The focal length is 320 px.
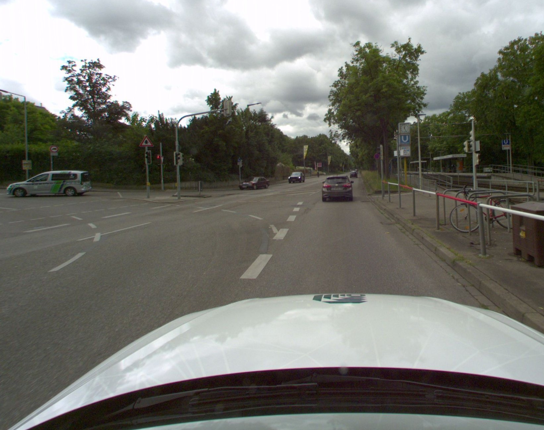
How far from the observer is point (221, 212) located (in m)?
14.9

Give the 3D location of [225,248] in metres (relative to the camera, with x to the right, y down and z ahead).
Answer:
(-0.90, 0.67, 7.38)

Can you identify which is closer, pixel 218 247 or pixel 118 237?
pixel 218 247

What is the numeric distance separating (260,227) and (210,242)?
7.09ft

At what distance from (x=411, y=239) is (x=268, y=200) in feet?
45.6

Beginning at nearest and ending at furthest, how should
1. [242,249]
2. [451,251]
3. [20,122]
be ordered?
1. [451,251]
2. [242,249]
3. [20,122]

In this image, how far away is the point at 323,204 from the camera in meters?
16.9

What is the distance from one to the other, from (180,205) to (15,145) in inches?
1335

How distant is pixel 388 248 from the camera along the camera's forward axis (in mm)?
6542

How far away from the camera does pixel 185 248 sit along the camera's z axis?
7.61 meters

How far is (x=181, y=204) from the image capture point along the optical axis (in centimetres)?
2017

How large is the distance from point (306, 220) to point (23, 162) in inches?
1322

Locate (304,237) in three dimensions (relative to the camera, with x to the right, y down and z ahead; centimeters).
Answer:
(87, 55, 817)

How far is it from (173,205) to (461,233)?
16.6 m

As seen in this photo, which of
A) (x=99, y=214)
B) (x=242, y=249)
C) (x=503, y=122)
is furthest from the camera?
(x=503, y=122)

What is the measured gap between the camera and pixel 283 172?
218ft

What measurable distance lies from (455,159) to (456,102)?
9.12 m

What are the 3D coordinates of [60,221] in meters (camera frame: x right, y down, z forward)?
(-7.76, 0.13, 14.16)

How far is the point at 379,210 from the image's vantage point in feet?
43.5

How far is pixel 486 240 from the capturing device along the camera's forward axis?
571 centimetres

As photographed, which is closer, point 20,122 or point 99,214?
point 99,214

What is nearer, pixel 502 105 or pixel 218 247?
pixel 218 247

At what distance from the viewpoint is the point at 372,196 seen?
20125mm
